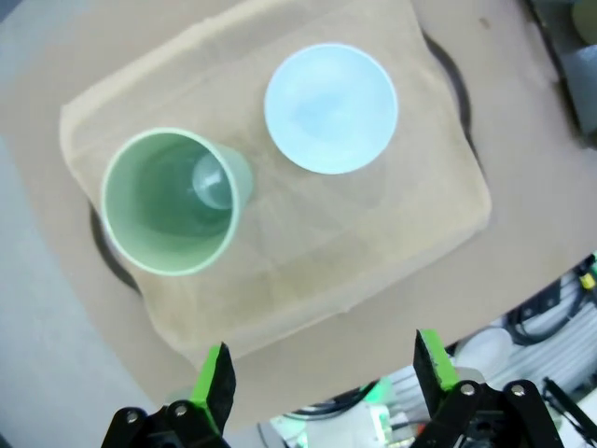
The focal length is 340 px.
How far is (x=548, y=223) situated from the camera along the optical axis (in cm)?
36.2

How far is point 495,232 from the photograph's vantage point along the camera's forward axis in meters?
0.364

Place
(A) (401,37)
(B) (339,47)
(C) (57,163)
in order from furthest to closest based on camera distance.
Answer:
(C) (57,163) → (A) (401,37) → (B) (339,47)

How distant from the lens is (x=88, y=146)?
31.5 centimetres

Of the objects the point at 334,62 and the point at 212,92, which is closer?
the point at 334,62

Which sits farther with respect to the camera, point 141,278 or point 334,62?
point 141,278

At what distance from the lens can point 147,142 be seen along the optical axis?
0.187 m

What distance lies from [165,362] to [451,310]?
37.5 cm

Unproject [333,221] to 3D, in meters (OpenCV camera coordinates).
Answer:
(0.036, -0.008, 0.347)

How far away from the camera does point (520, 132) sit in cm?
33.4

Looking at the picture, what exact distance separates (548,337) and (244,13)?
0.796 meters

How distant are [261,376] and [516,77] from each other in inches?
19.28

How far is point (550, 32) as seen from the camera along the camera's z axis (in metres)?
0.293

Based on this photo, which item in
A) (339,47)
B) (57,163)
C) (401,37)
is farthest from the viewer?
(57,163)

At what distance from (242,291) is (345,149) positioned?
18.5 cm

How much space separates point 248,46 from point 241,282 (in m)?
0.247

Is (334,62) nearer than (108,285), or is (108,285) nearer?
(334,62)

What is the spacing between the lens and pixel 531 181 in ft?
1.143

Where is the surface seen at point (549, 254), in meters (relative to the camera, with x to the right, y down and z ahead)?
(0.342, 0.034, 0.372)

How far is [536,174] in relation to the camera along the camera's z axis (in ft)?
1.135

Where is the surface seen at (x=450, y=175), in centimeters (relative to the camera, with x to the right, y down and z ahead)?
(15.8, -5.6, 32.7)

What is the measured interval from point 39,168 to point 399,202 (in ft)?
1.423

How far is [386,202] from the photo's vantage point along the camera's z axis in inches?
13.40
